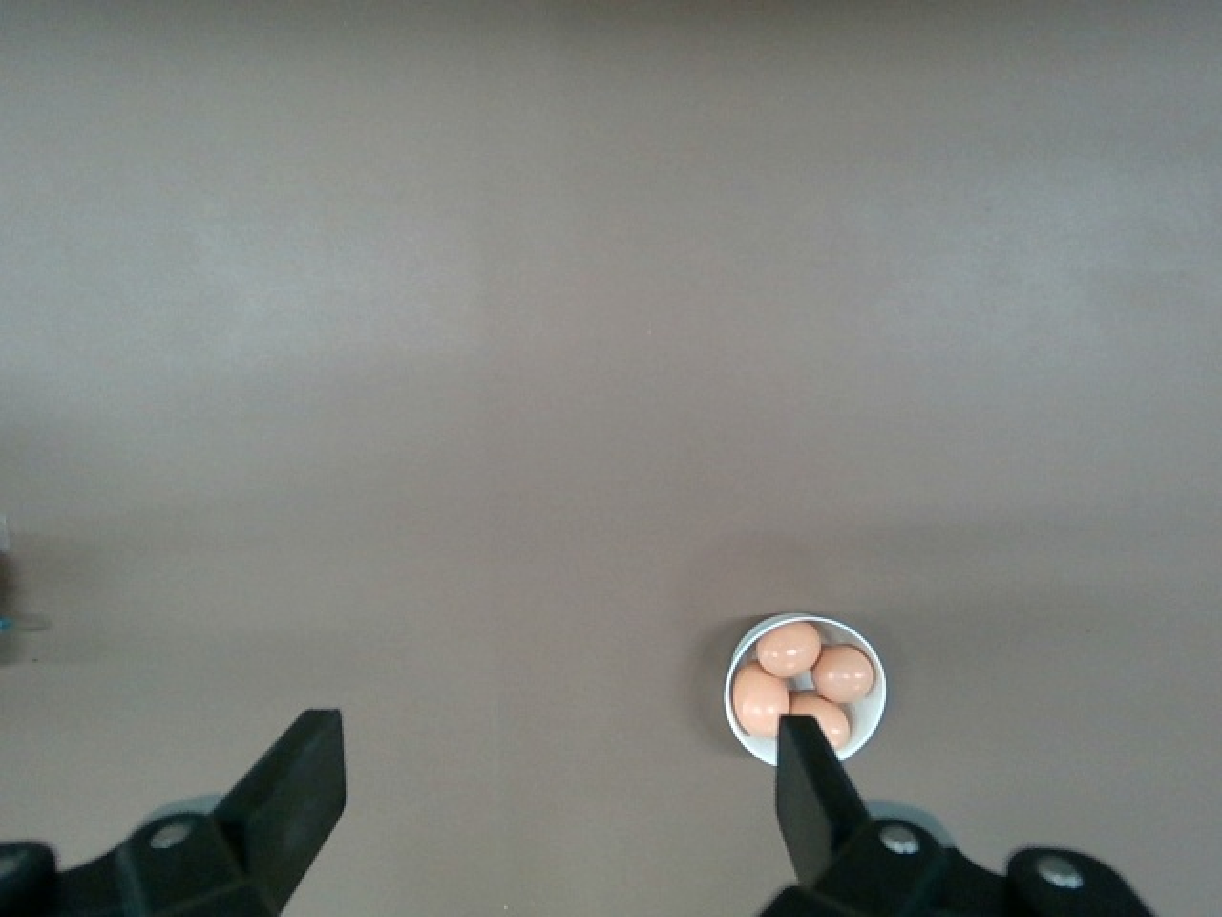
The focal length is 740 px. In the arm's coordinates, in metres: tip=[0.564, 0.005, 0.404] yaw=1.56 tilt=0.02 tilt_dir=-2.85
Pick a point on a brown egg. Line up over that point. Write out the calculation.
Brown egg: at (842, 673)
Where the gripper would land: (600, 491)
Gap right in the picture ≈ 0.174 m
Gap up in the picture ≈ -0.128 m
Picture right, in the arm's axes = (cos(yaw), sin(yaw)) = (cos(1.56), sin(1.56)) = (0.011, 1.000)
Picture up, in the arm's axes = (-sin(yaw), cos(yaw)) = (-1.000, 0.011)
Move = gap right × picture right + gap up × picture up = 0.174 × (0.011, 1.000) + (-0.128) × (-1.000, 0.011) = (0.130, 0.173) m
Goal = tip + move = (0.564, 0.005) + (0.130, 0.173) = (0.694, 0.178) m
Distance to move = √(0.130² + 0.173²) = 0.216 m
Lined up before the move (within 0.02 m)? 0.216 ≥ 0.02, so no
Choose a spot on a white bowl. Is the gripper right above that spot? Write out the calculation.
White bowl: at (867, 711)
Where the gripper would land: (600, 491)
Gap right in the picture ≈ 0.196 m
Gap up in the picture ≈ -0.160 m
Picture right, in the arm's axes = (cos(yaw), sin(yaw)) = (cos(1.56), sin(1.56)) = (0.011, 1.000)
Picture up, in the arm's axes = (-sin(yaw), cos(yaw)) = (-1.000, 0.011)
Move = gap right × picture right + gap up × picture up = 0.196 × (0.011, 1.000) + (-0.160) × (-1.000, 0.011) = (0.162, 0.194) m
Goal = tip + move = (0.564, 0.005) + (0.162, 0.194) = (0.726, 0.199) m
Distance to move = √(0.162² + 0.194²) = 0.253 m
Lined up (within 0.02 m)? 0.253 ≥ 0.02, so no
